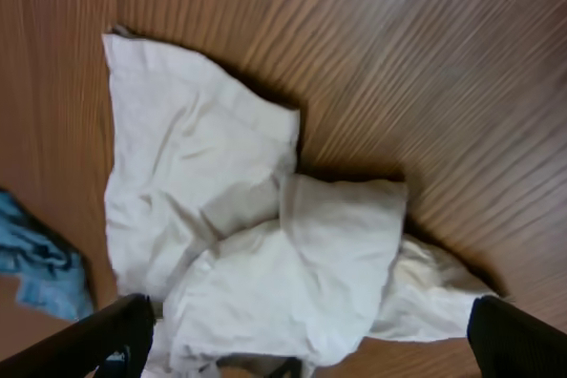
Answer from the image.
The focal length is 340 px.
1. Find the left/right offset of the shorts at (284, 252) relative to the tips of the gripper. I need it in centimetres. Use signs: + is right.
-2.1
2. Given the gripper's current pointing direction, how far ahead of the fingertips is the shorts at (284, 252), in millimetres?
144
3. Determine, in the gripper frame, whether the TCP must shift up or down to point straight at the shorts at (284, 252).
down
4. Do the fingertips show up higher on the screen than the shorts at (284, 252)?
no
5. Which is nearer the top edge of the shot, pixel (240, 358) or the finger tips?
the finger tips
